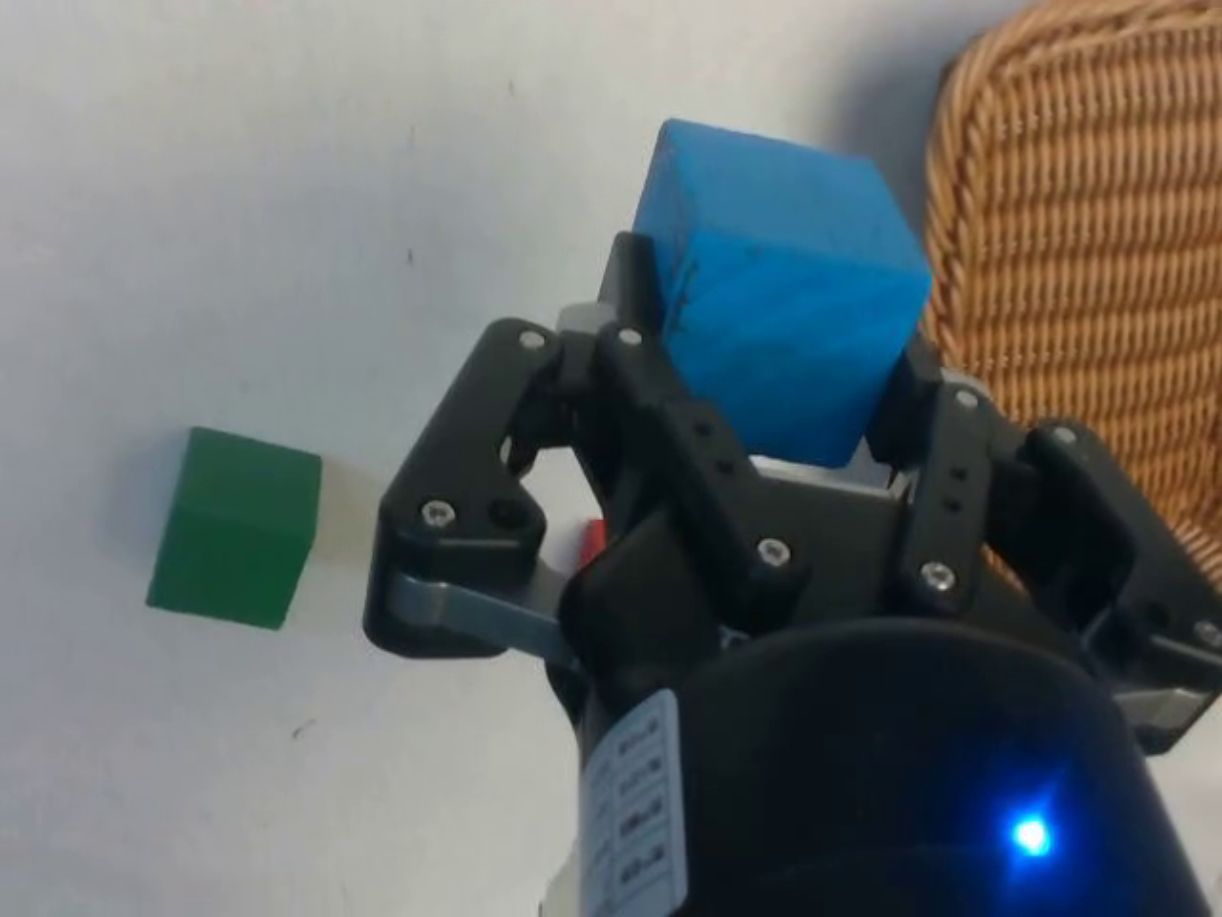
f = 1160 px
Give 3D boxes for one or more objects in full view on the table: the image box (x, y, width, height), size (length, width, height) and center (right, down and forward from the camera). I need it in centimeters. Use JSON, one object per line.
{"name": "green cube", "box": [147, 428, 176, 201], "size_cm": [4.9, 4.9, 5.0], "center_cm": [-14.0, 2.4, 43.9]}

